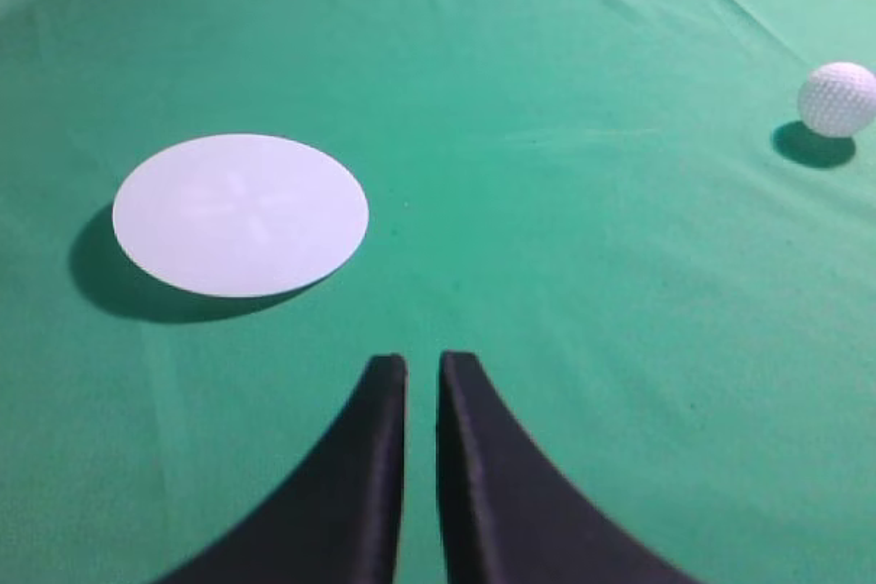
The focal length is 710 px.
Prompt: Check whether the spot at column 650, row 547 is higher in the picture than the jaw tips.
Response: No.

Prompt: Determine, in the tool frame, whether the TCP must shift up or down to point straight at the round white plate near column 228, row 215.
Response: Down.

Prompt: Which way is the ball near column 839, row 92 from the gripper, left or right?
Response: Right.

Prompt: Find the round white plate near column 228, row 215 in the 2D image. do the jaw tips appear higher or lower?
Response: Lower.

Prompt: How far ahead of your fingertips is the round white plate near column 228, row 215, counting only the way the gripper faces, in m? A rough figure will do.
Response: 0.21 metres.

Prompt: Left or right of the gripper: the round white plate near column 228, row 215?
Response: Left.

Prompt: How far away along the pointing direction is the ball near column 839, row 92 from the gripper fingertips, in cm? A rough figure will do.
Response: 28 centimetres.

